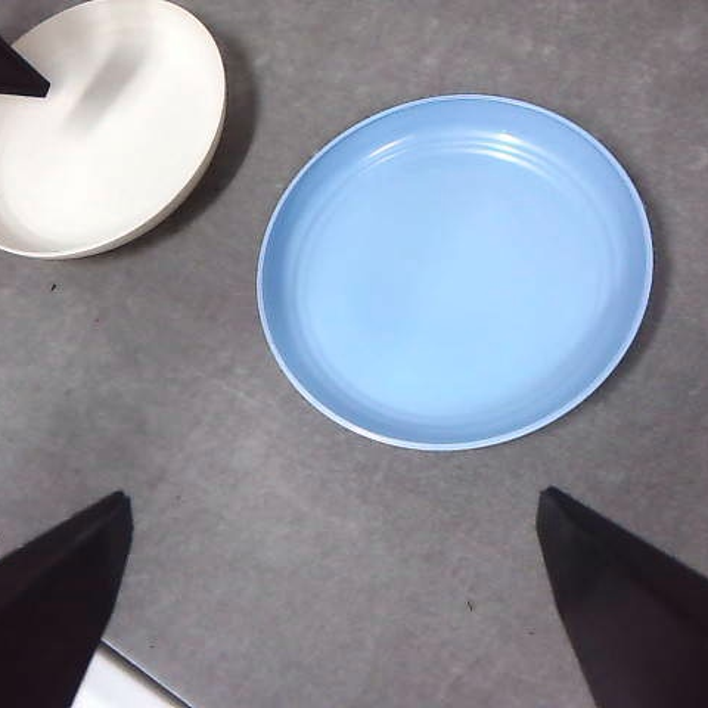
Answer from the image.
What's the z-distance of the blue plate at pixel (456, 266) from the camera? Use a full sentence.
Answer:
Relative to the camera, the blue plate at pixel (456, 266) sits at a depth of 14 inches.
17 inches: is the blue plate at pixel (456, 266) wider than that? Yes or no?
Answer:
no
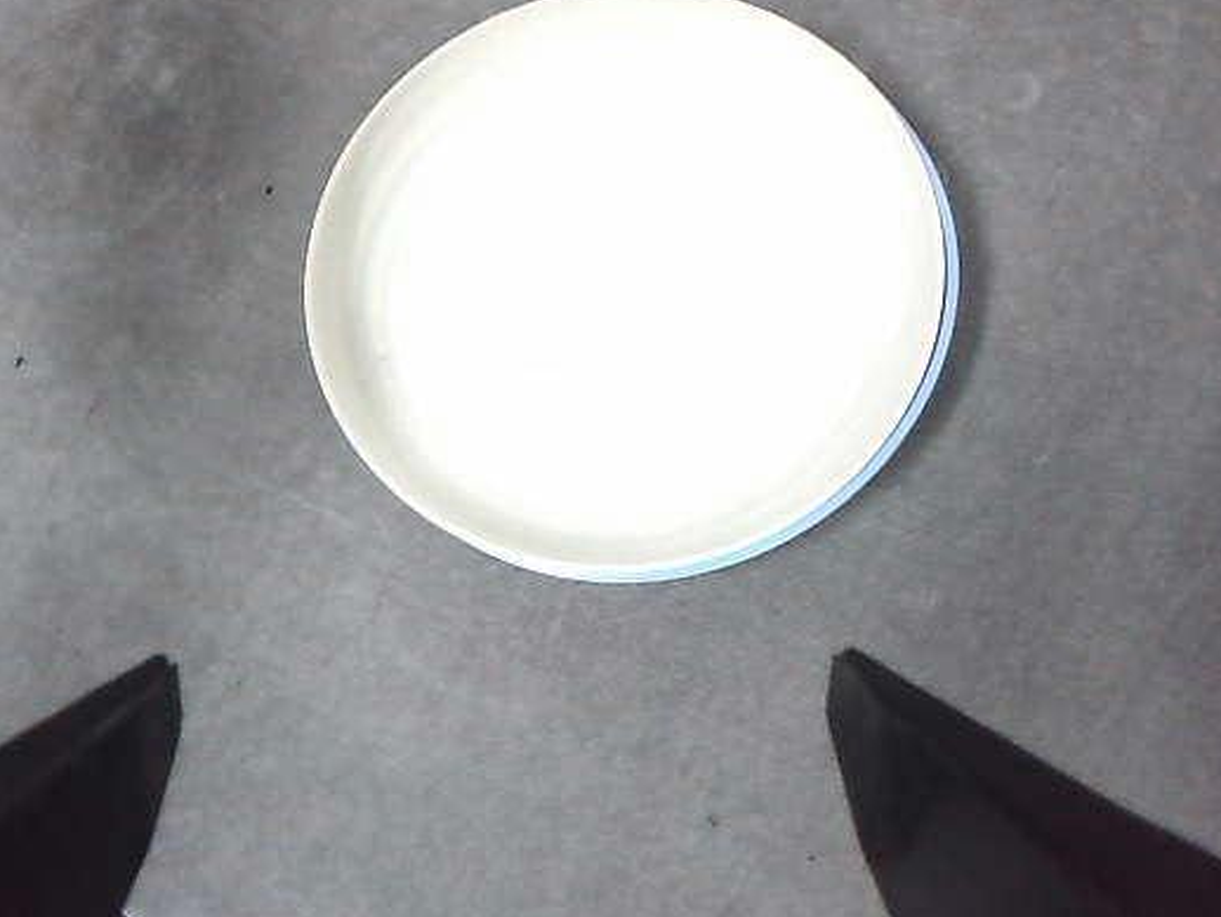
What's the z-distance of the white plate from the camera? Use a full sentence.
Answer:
Relative to the camera, the white plate sits at a depth of 14 inches.
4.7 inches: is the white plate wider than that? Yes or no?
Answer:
yes
